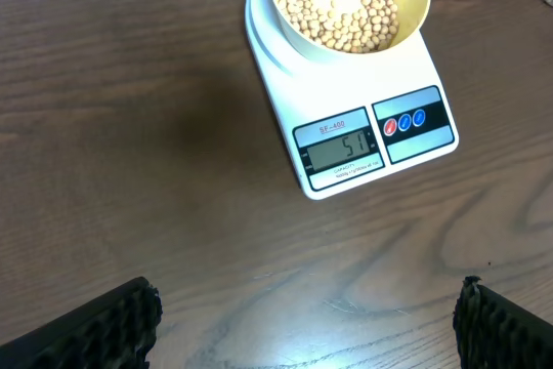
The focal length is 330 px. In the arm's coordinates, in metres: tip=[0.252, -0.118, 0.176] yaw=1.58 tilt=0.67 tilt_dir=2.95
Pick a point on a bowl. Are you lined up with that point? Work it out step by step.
Bowl: at (305, 42)
Spot straight below the gripper: (274, 269)
Offset right in the image: about 0.011 m
Offset up in the image: about 0.153 m
Image right, in the arm's axes = (cos(yaw), sin(yaw)) = (cos(1.58), sin(1.58)) = (-0.009, 1.000)
Image up, in the arm's axes = (-sin(yaw), cos(yaw)) = (-1.000, -0.009)
Move = offset right * image right + offset up * image up = 0.011 * (-0.009, 1.000) + 0.153 * (-1.000, -0.009) = (-0.153, 0.010) m
Goal = tip + move = (0.252, -0.118) + (-0.153, 0.010) = (0.099, -0.108) m
Distance to move = sqrt((-0.153)^2 + 0.010^2) = 0.153 m
Lined up (within 0.02 m)? 0.153 >= 0.02, so no
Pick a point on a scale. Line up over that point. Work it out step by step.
Scale: at (363, 111)
Spot straight below the gripper: (274, 269)
Offset right in the image: about 0.069 m
Offset up in the image: about 0.131 m
Image right, in the arm's axes = (cos(yaw), sin(yaw)) = (cos(1.58), sin(1.58)) = (-0.009, 1.000)
Image up, in the arm's axes = (-sin(yaw), cos(yaw)) = (-1.000, -0.009)
Move = offset right * image right + offset up * image up = 0.069 * (-0.009, 1.000) + 0.131 * (-1.000, -0.009) = (-0.132, 0.068) m
Goal = tip + move = (0.252, -0.118) + (-0.132, 0.068) = (0.120, -0.050) m
Distance to move = sqrt((-0.132)^2 + 0.068^2) = 0.148 m
Lined up to begin with (within 0.02 m)? 0.148 >= 0.02, so no
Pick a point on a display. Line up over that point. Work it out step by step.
Display: at (346, 148)
Spot straight below the gripper: (274, 269)
Offset right in the image: about 0.055 m
Offset up in the image: about 0.099 m
Image right, in the arm's axes = (cos(yaw), sin(yaw)) = (cos(1.58), sin(1.58)) = (-0.009, 1.000)
Image up, in the arm's axes = (-sin(yaw), cos(yaw)) = (-1.000, -0.009)
Move = offset right * image right + offset up * image up = 0.055 * (-0.009, 1.000) + 0.099 * (-1.000, -0.009) = (-0.099, 0.054) m
Goal = tip + move = (0.252, -0.118) + (-0.099, 0.054) = (0.153, -0.064) m
Distance to move = sqrt((-0.099)^2 + 0.054^2) = 0.113 m
Lined up to begin with (within 0.02 m)? 0.113 >= 0.02, so no
